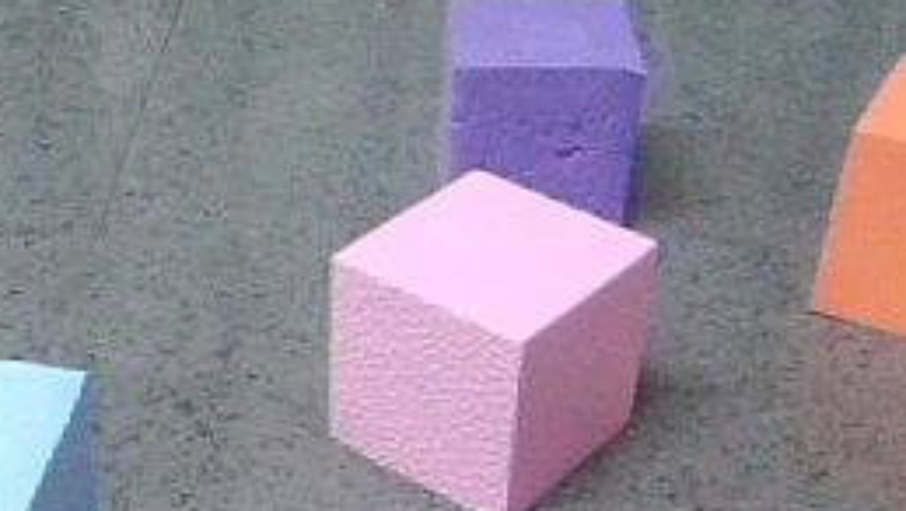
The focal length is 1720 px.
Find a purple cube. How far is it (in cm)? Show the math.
Pixel: (543, 64)
Opposite edges: (444, 101), (640, 110)
Size in pixels = sqrt((640 - 444)^2 + (110 - 101)^2) = 196 px
Actual size ≈ 6.1 cm
Depth = focal length * actual size / size in pixels = 1720 * 6.1 / 196 = 53.5 cm
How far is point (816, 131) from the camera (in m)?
0.628
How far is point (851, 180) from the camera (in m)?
0.503
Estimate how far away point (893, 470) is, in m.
0.472
